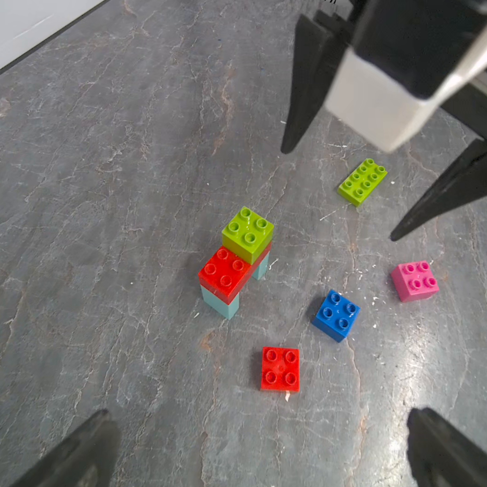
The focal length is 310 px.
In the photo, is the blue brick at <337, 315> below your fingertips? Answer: no
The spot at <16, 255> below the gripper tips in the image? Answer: no
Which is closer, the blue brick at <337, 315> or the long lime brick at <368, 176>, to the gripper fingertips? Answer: blue brick
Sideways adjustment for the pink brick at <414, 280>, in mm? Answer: right by 149
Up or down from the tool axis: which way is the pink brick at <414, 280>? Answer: down
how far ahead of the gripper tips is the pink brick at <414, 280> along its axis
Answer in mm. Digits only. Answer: 193
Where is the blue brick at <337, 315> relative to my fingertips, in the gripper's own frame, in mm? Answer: right by 69; down by 95; forward by 164
